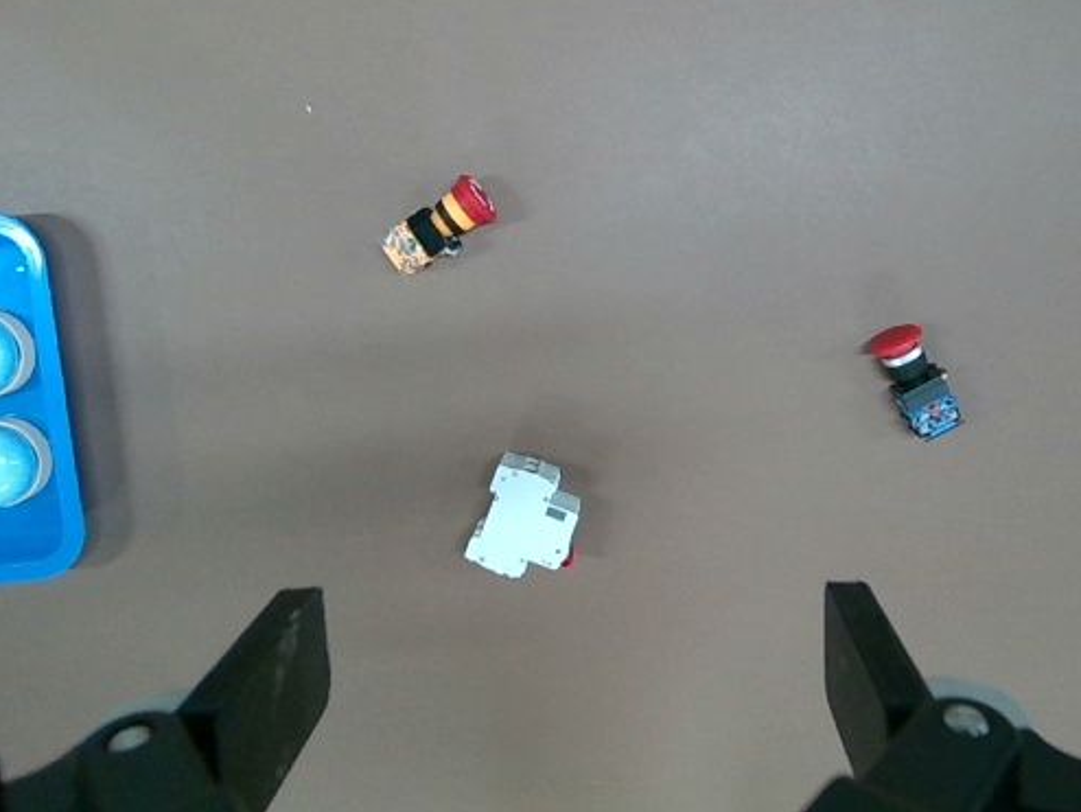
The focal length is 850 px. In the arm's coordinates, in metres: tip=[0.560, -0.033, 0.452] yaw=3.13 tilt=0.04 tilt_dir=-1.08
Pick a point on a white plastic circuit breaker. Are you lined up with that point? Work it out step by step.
White plastic circuit breaker: pixel (530, 519)
Going straight down, the gripper lands at: (622, 324)
Gap right in the picture ≈ -0.066 m
Gap up in the picture ≈ -0.135 m
Picture right, in the arm's axes = (cos(yaw), sin(yaw)) = (cos(3.13), sin(3.13)) = (-1.000, 0.012)
Picture up, in the arm's axes = (-sin(yaw), cos(yaw)) = (-0.012, -1.000)
Move = gap right × picture right + gap up × picture up = -0.066 × (-1.000, 0.012) + (-0.135) × (-0.012, -1.000) = (0.068, 0.134) m
New position = tip + move = (0.560, -0.033) + (0.068, 0.134) = (0.628, 0.101) m
Length of the move = √(0.068² + 0.134²) = 0.150 m
Lined up (within 0.02 m)? 0.150 ≥ 0.02, so no
